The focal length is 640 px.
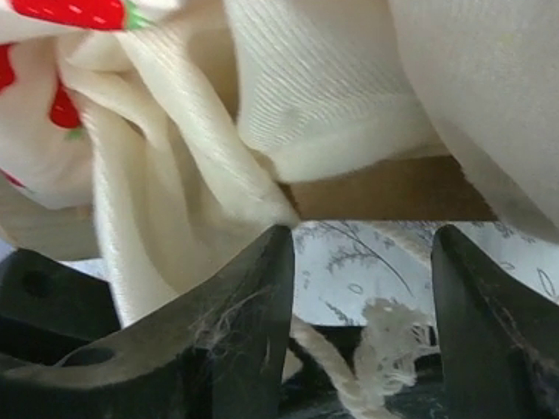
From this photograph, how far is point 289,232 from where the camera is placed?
140 mm

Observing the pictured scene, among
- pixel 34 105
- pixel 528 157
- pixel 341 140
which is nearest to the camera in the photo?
pixel 528 157

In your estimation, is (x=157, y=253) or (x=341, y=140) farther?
(x=157, y=253)

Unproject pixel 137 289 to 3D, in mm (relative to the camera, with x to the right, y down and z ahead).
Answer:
(-30, 17, 146)

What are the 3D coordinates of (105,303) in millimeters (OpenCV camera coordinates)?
(-43, 23, 170)

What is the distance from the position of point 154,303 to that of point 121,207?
2.2cm

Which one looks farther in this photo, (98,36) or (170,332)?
(98,36)

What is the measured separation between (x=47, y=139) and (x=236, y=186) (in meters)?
0.050

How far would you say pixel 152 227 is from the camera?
15.2 cm

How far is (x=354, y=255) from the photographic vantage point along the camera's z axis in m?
0.299

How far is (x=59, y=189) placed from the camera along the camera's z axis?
17.1cm

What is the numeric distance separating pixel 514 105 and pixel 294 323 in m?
0.098

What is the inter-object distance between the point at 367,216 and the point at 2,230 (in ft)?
0.446

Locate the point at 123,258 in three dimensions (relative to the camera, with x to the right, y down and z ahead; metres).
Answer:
(-0.033, 0.011, 0.146)

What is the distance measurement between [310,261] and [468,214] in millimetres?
218

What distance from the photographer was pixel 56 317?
160 mm

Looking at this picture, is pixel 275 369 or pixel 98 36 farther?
pixel 98 36

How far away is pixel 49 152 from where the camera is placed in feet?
0.520

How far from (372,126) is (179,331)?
0.051m

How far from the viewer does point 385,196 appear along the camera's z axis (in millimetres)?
122

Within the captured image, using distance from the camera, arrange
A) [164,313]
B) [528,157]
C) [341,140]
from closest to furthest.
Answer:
1. [528,157]
2. [164,313]
3. [341,140]

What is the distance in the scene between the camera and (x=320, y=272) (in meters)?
0.318

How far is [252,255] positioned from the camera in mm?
123
